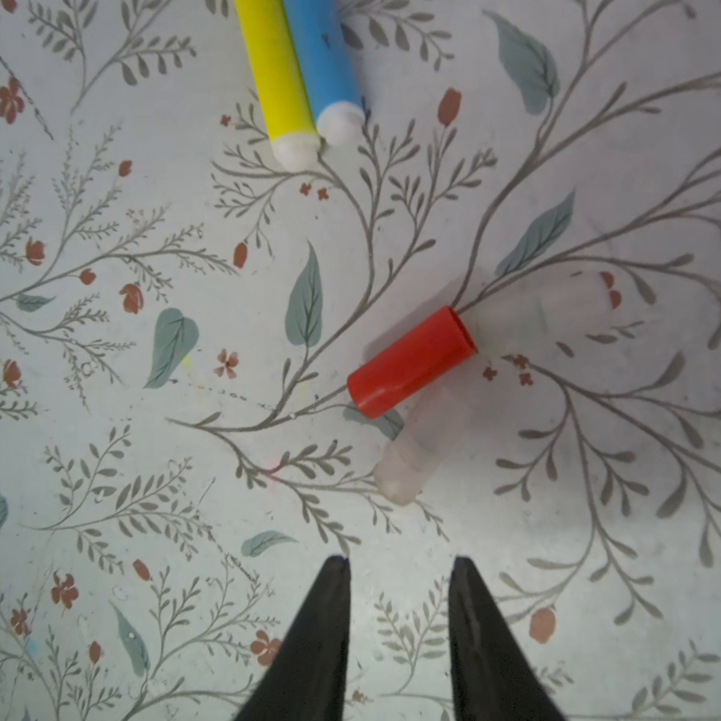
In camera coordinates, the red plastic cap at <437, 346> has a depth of five inches.
